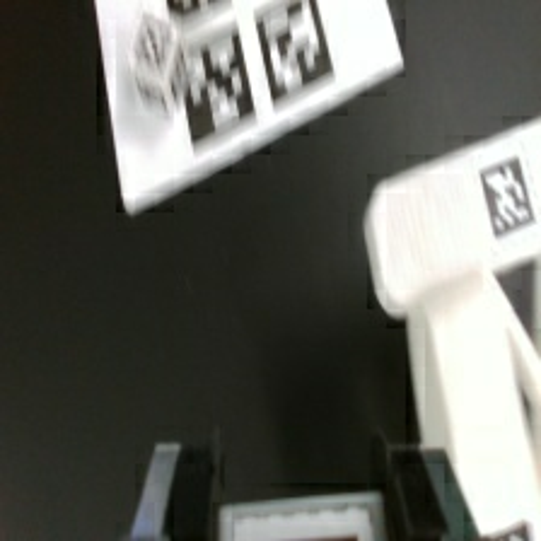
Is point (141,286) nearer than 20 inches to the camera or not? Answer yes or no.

yes

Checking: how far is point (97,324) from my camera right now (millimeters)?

It's 255 millimeters away.

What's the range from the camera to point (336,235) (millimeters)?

Depth: 264 millimeters.

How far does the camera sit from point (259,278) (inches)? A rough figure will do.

The camera is 10 inches from point (259,278).

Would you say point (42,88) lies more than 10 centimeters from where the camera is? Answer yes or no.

yes

